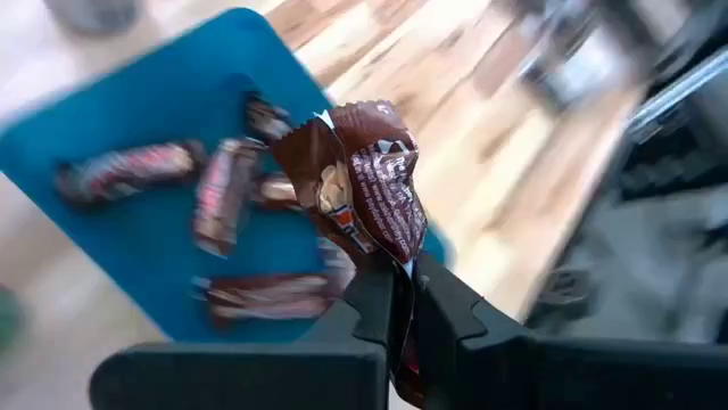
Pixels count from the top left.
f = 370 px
Which is nearer to us in this shot, point [481, 199] or the brown wrapper at [385, 201]?
the brown wrapper at [385, 201]

which is deeper point [470, 50] or the brown wrapped candy at [364, 181]
point [470, 50]

Can you tell how far point [288, 304] is from the camera?
roughly 281 mm

Which is more close to camera, point [600, 106] or point [240, 147]?
point [240, 147]

How far off is point [237, 34] from whoever took this picture?
roughly 275 mm

Give the depth of point [519, 237] relative to the camera.
roughly 419 mm

